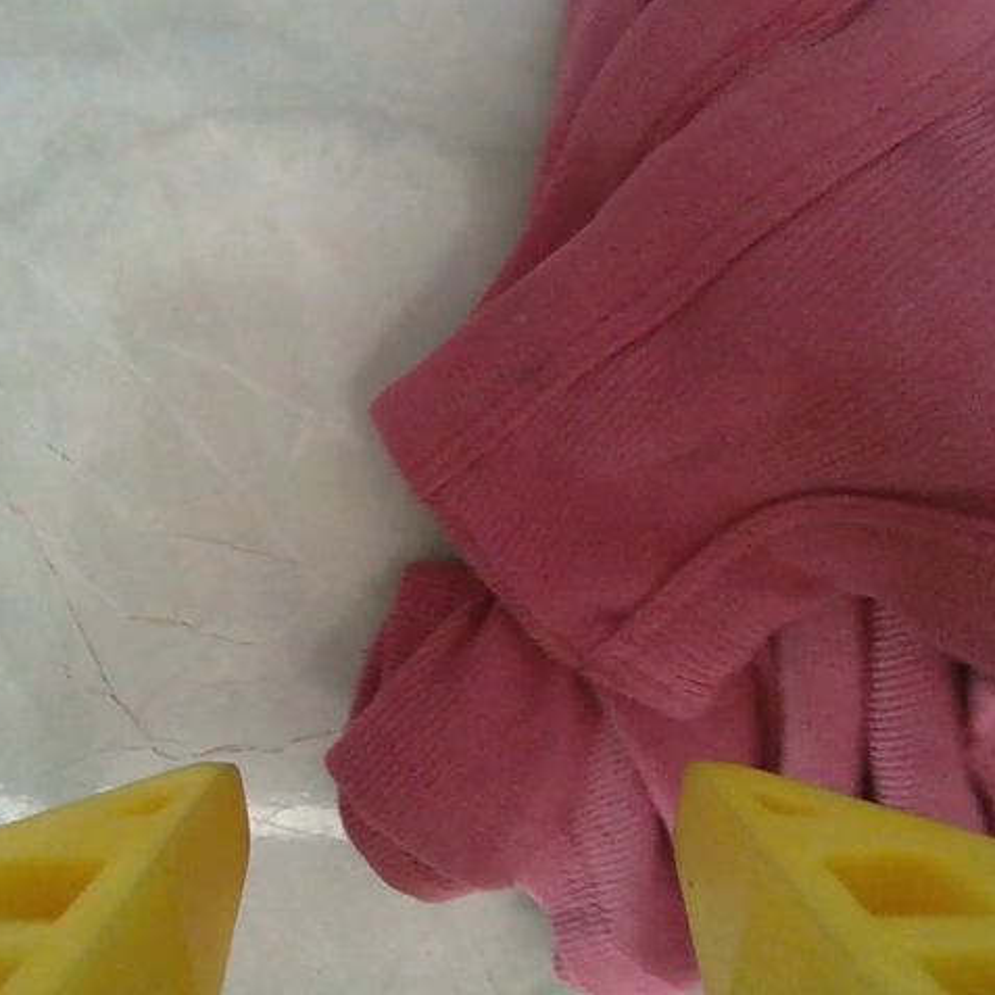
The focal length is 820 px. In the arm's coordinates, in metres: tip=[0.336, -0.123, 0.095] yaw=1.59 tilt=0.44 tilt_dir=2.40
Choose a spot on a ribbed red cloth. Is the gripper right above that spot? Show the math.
Ribbed red cloth: at (770, 443)
Spot straight below the gripper: (343, 626)
Error right in the picture ≈ 0.053 m
Error up in the picture ≈ 0.038 m
Picture right, in the arm's axes = (cos(yaw), sin(yaw)) = (cos(1.59), sin(1.59)) = (-0.019, 1.000)
Picture up, in the arm's axes = (-sin(yaw), cos(yaw)) = (-1.000, -0.019)
Move = error right * picture right + error up * picture up = 0.053 * (-0.019, 1.000) + 0.038 * (-1.000, -0.019) = (-0.039, 0.052) m
Goal = tip + move = (0.336, -0.123) + (-0.039, 0.052) = (0.297, -0.071) m
Length of the move = sqrt((-0.039)^2 + 0.052^2) = 0.065 m
Lined up (within 0.02 m)? 0.065 >= 0.02, so no
